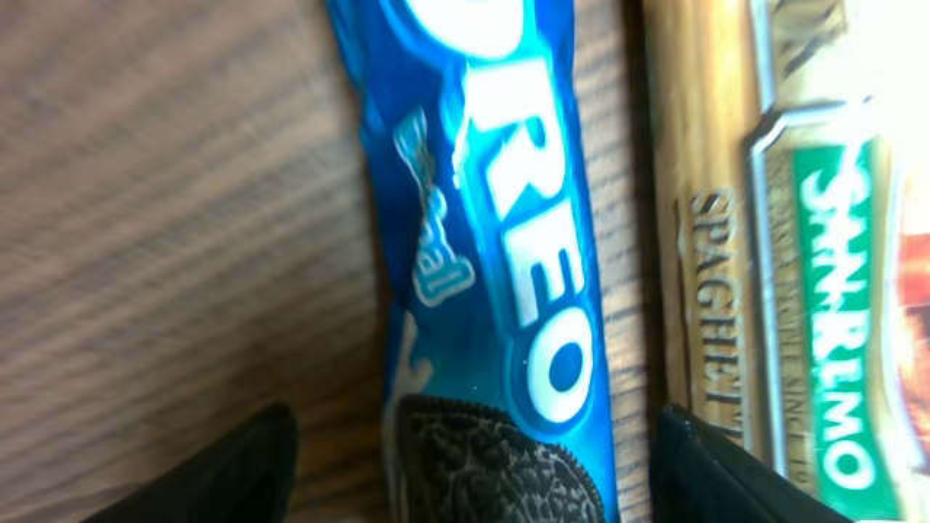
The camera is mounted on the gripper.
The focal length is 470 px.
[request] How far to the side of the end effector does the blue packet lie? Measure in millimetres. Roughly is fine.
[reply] right by 6 mm
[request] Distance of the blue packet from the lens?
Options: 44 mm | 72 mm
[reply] 72 mm
